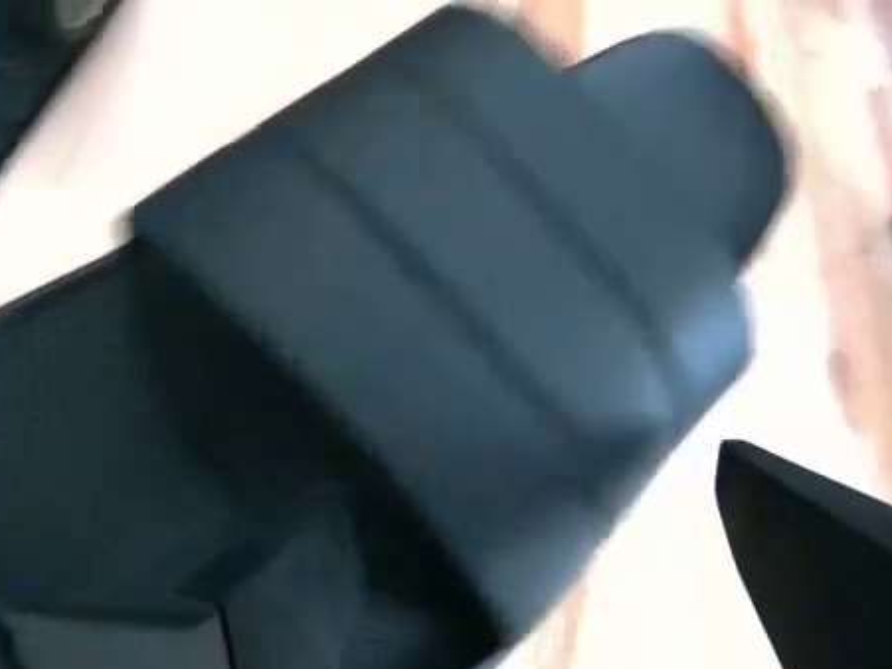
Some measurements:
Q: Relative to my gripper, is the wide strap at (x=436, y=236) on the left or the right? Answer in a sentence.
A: For alignment with the wide strap at (x=436, y=236), the direction of travel is left.
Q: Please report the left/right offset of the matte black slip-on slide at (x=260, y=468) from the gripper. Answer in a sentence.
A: Relative to the jaws, the side-to-side position of the matte black slip-on slide at (x=260, y=468) is 2.1 in to the left.
